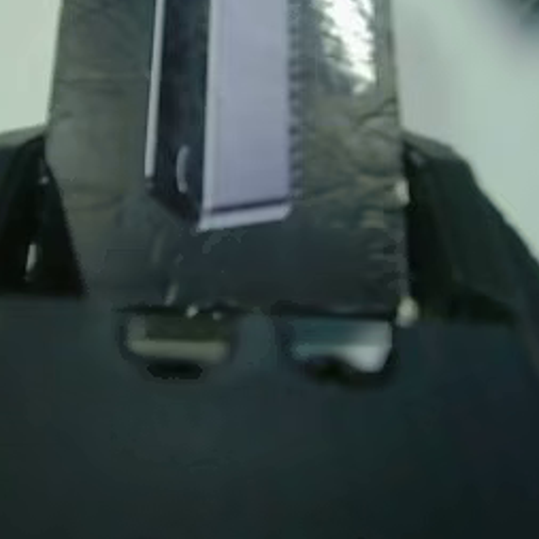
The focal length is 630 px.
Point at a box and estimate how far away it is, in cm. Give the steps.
Location: (226, 141)
Opposite edges: (59, 33), (387, 26)
Span in pixels = sqrt((387 - 59)^2 + (33 - 26)^2) = 328 px
True span: about 5.2 cm
Depth = focal length * true span / span in pixels = 630 * 5.2 / 328 = 10.0 cm
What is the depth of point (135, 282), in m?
0.088
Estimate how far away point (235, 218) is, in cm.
9.0
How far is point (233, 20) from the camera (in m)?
0.099
